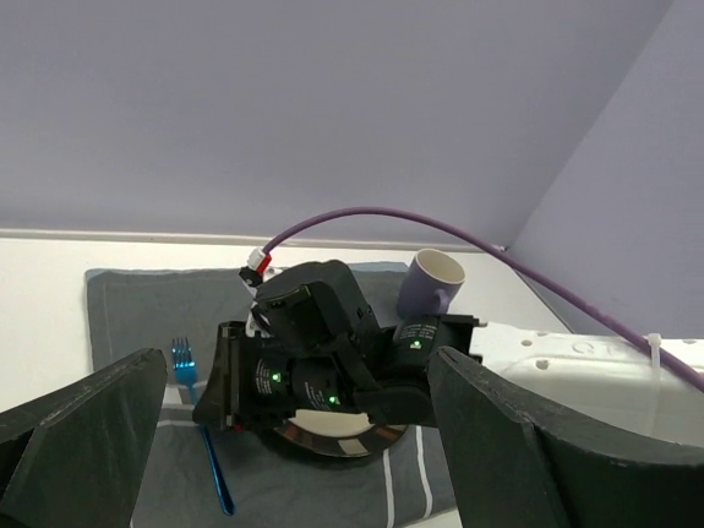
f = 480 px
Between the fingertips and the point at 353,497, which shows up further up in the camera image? In the camera image, the fingertips appear further up.
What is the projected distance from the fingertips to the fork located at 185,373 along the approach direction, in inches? Roughly 7.8 inches.
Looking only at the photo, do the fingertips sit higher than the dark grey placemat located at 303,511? Yes.
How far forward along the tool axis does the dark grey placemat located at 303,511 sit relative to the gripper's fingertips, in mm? 53 millimetres forward.
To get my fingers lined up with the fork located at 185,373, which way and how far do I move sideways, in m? 0.141 metres left, more or less.
